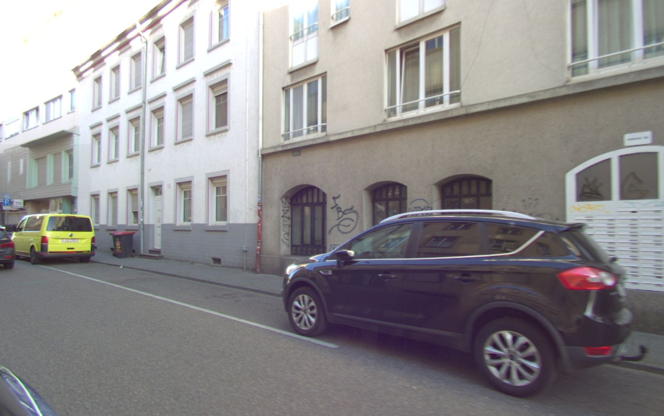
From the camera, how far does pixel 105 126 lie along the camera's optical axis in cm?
1849

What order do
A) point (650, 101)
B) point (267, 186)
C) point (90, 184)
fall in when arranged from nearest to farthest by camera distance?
1. point (650, 101)
2. point (267, 186)
3. point (90, 184)

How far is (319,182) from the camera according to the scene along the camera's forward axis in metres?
9.31

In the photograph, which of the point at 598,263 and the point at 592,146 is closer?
the point at 598,263

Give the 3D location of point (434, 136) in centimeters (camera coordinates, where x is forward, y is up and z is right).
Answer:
(734, 136, 201)

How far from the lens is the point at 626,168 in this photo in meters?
5.42

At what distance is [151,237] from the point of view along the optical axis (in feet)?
50.4

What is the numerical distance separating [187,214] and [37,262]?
5.65 meters

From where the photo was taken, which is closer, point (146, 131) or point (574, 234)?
point (574, 234)

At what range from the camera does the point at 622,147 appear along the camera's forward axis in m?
5.47

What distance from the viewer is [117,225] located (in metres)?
17.2

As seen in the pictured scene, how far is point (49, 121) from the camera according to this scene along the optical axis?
77.2 feet

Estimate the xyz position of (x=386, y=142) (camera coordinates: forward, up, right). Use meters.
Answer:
(8.09, 1.37, 1.17)

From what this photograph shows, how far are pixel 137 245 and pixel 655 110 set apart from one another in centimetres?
1706

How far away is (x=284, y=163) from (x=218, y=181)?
3.44m

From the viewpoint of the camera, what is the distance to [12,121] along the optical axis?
27294mm

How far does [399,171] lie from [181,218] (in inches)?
377

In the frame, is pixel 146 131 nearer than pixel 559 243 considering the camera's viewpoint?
No

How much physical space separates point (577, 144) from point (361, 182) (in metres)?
4.11

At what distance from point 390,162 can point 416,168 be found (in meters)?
0.62

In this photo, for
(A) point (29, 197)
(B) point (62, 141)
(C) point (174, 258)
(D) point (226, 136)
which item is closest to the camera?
(D) point (226, 136)

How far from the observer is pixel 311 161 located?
953cm

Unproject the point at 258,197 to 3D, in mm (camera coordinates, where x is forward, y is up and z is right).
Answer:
(10733, 307, -2141)
